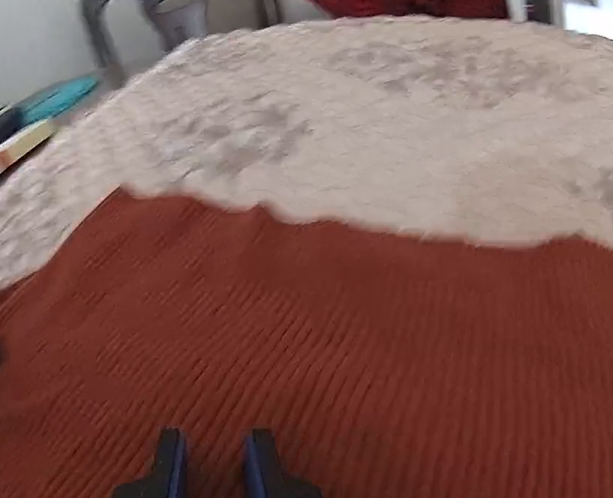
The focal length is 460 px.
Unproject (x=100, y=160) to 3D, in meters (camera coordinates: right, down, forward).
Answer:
(-0.171, -0.080, 0.363)

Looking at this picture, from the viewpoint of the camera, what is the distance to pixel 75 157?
0.39 m

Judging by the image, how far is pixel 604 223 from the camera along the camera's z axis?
0.647 feet

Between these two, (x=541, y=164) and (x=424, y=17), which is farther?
(x=424, y=17)

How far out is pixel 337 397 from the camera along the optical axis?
133mm

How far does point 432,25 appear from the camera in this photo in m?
0.50

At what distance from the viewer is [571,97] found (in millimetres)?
308

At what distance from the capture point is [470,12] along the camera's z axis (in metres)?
0.68

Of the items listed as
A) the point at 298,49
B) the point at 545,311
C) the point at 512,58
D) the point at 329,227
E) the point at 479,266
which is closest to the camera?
the point at 545,311

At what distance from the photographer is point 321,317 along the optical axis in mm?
160

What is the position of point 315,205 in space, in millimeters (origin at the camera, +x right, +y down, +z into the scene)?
(5, -23, 243)

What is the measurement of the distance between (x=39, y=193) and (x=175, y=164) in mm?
133

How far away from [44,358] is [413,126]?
256mm

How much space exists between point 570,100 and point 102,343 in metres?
0.35

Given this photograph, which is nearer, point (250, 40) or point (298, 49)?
point (298, 49)

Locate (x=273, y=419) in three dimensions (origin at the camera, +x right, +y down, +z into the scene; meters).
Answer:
(-0.009, 0.050, 0.129)

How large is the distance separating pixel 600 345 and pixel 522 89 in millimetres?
260

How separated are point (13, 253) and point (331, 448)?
26.9cm

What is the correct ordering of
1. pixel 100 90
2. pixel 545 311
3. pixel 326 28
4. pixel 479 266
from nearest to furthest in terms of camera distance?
pixel 545 311, pixel 479 266, pixel 326 28, pixel 100 90

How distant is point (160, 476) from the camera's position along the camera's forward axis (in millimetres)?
87

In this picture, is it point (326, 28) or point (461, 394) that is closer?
point (461, 394)

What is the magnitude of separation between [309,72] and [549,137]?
0.23 metres

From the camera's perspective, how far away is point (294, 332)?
156 millimetres
